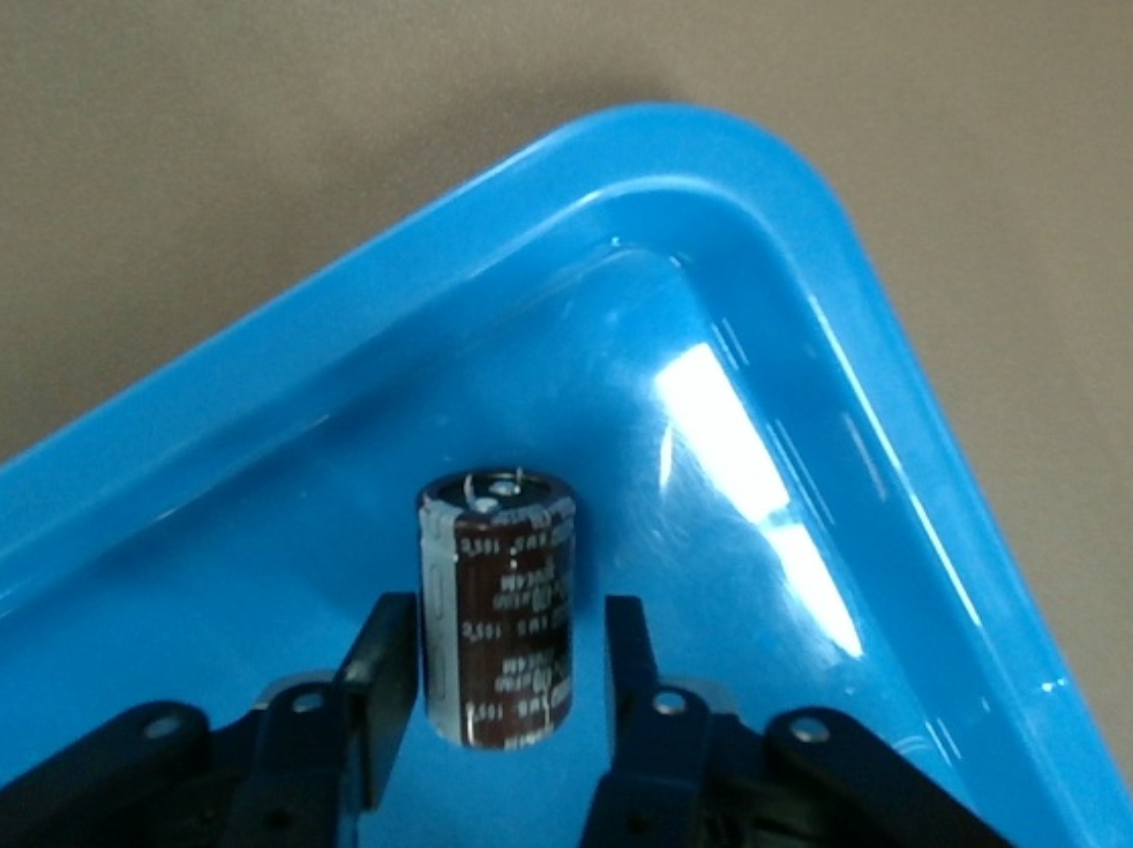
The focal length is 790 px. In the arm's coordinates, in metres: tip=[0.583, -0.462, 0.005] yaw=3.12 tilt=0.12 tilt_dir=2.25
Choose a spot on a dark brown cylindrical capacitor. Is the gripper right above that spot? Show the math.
Dark brown cylindrical capacitor: pixel (495, 527)
Spot straight below the gripper: (508, 666)
Offset right in the image: about -0.002 m
Offset up in the image: about 0.038 m
Image right, in the arm's axes = (cos(yaw), sin(yaw)) = (cos(3.12), sin(3.12)) = (-1.000, 0.022)
Image up, in the arm's axes = (-sin(yaw), cos(yaw)) = (-0.022, -1.000)
Move = offset right * image right + offset up * image up = -0.002 * (-1.000, 0.022) + 0.038 * (-0.022, -1.000) = (0.001, -0.038) m
New position = tip + move = (0.583, -0.462) + (0.001, -0.038) = (0.584, -0.500) m
Distance to move = sqrt(0.001^2 + (-0.038)^2) = 0.038 m
Lined up (within 0.02 m)? 0.038 >= 0.02, so no
